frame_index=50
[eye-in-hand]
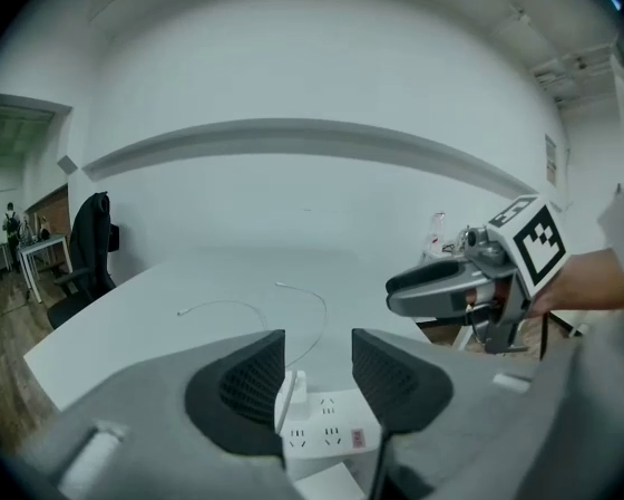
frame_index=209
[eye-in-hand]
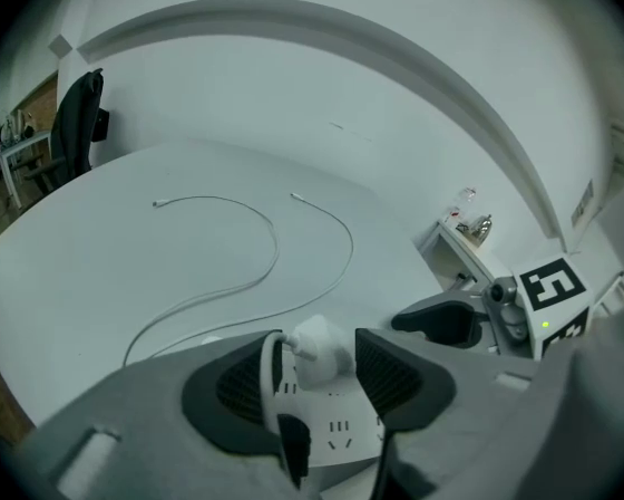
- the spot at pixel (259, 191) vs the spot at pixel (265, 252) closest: The spot at pixel (265, 252)
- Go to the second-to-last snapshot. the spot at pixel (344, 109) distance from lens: 73 cm
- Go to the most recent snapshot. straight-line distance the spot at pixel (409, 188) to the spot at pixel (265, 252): 100 cm
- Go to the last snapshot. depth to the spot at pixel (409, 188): 90 cm
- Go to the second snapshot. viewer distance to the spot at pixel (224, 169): 46 cm
